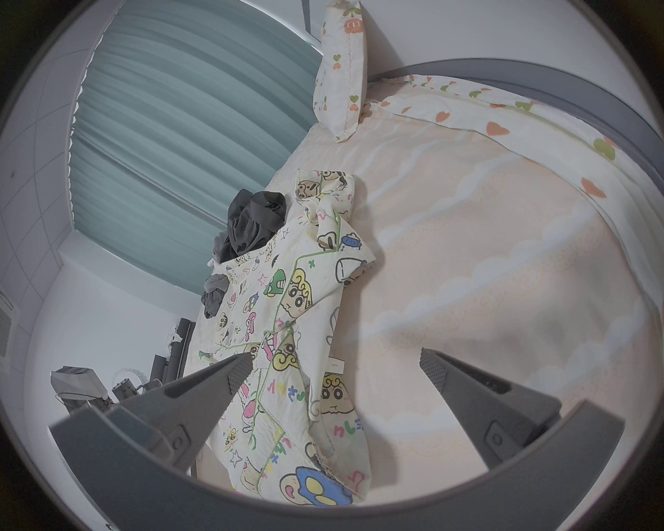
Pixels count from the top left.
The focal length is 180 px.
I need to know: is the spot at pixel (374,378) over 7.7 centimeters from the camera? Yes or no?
yes

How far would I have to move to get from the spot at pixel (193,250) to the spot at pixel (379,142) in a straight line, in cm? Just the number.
236.9

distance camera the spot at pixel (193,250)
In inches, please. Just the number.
72.4

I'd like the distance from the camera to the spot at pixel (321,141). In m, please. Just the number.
0.568

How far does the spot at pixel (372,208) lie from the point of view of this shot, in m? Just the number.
0.209

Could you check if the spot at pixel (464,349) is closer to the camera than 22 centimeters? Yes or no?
yes

